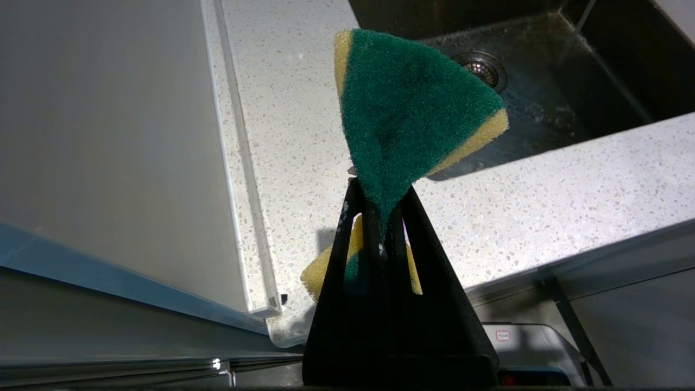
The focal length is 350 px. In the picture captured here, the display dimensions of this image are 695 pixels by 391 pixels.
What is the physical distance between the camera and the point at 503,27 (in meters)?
0.659

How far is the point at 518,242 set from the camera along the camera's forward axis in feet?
0.996

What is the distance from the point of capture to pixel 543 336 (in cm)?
90.8

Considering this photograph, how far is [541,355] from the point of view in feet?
2.917

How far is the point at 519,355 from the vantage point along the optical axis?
34.97 inches

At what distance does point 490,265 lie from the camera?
0.296m

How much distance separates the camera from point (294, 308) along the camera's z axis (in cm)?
28.9

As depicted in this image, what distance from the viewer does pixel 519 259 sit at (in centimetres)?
29.8

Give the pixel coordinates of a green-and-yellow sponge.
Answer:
(412, 103)
